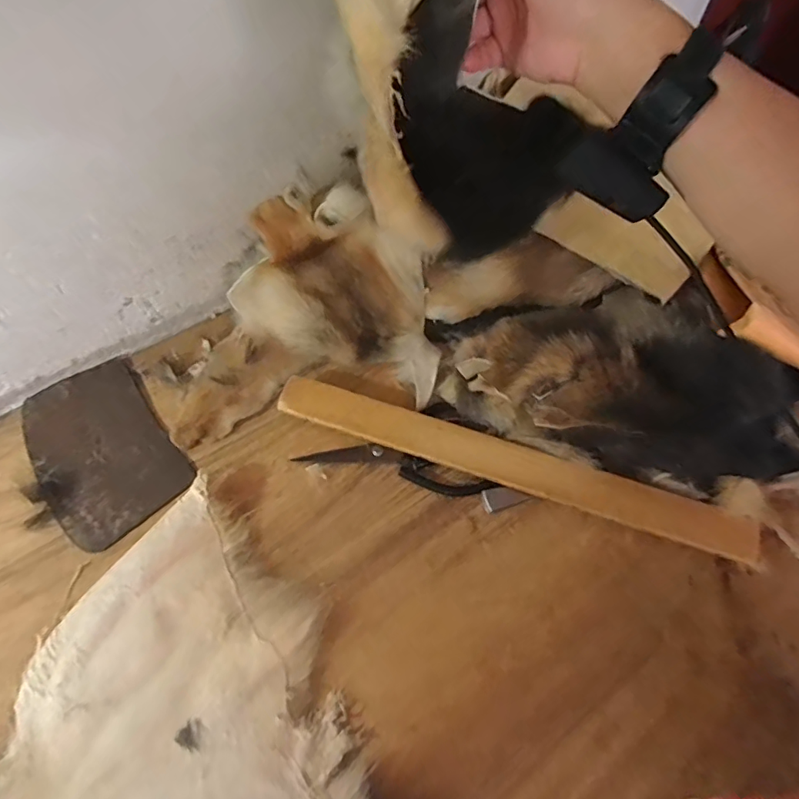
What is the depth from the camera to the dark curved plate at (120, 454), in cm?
55.0
